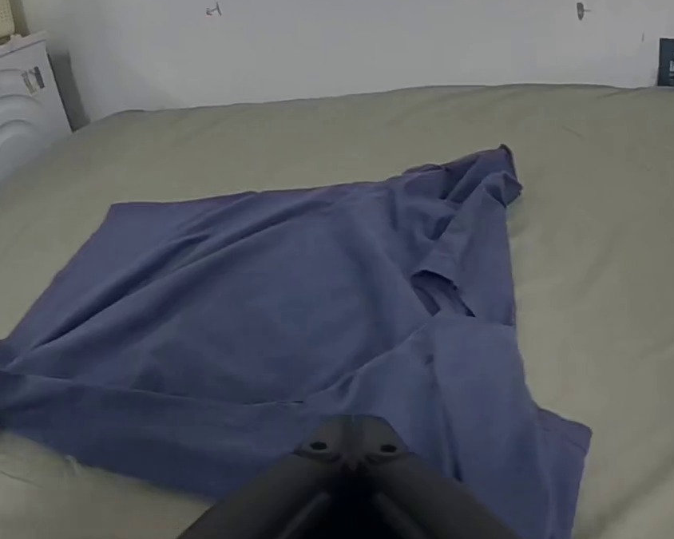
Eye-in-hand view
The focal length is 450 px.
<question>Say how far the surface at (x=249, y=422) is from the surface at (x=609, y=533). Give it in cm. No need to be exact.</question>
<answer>25 centimeters</answer>
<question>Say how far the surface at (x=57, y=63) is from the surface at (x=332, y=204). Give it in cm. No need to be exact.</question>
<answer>143 centimeters</answer>
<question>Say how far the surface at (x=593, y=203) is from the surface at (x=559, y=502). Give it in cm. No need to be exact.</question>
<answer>40 centimeters</answer>
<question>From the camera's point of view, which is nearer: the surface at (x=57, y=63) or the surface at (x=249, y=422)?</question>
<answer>the surface at (x=249, y=422)</answer>
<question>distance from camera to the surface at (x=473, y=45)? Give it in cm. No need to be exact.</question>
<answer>100 centimeters</answer>
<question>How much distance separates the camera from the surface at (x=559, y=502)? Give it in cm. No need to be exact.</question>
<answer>22 centimeters</answer>
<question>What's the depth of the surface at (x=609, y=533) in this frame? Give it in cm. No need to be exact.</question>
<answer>22 centimeters</answer>
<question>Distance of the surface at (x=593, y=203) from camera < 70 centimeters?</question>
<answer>yes</answer>
